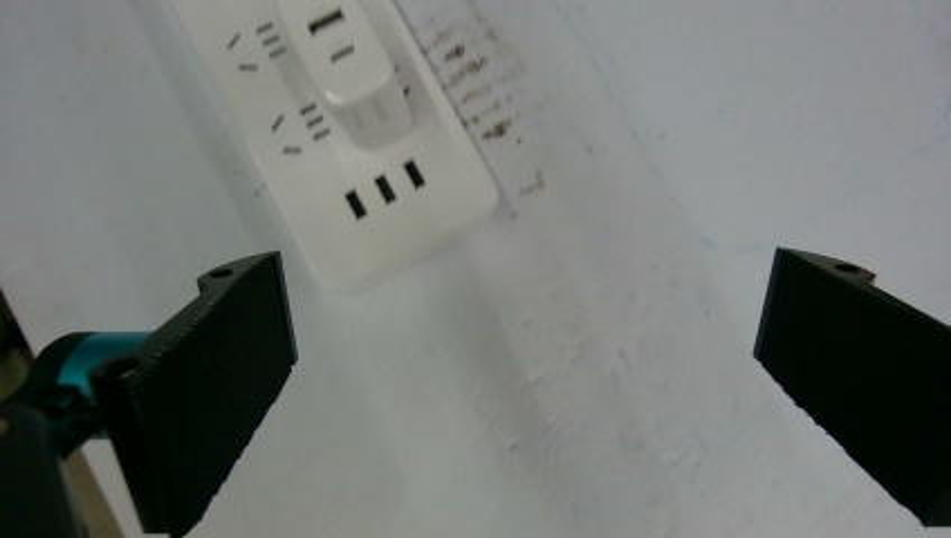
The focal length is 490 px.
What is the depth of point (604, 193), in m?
0.242
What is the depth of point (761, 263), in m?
0.244
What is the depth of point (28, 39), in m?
0.231
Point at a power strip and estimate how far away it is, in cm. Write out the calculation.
Position in the image: (368, 162)
Endpoints: (249, 153), (422, 60)
Apparent size = √((422 − 249)² + (153 − 60)²) = 196 px
True size ≈ 8.5 cm
Depth = focal length × true size / apparent size = 490 × 8.5 / 196 = 21.2 cm
